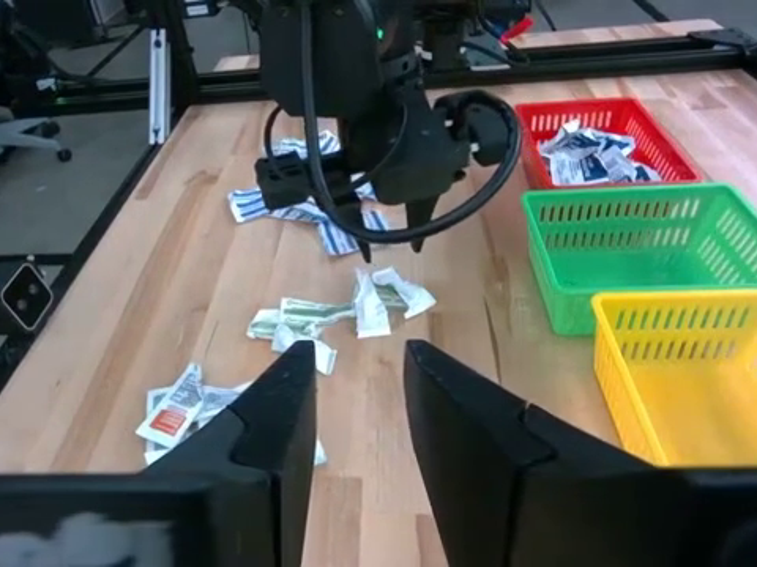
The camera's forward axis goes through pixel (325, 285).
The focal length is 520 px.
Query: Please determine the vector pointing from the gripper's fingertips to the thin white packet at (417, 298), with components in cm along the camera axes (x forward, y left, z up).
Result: [29.4, -6.4, 0.4]
